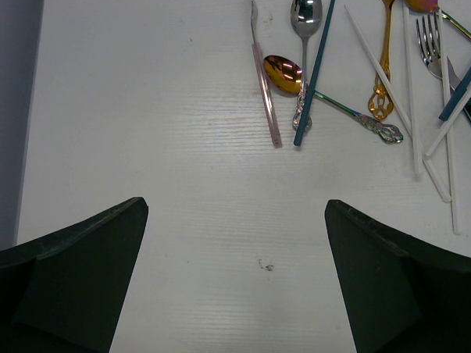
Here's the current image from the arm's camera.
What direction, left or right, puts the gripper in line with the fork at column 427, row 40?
Right.

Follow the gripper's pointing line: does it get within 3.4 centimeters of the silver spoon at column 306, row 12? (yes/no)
No.

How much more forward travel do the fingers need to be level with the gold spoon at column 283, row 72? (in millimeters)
198 millimeters.

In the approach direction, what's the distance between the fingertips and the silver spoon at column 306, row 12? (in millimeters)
255 millimeters.

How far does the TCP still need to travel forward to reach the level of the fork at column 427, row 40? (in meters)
0.231 meters.

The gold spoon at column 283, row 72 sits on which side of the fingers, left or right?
Right.

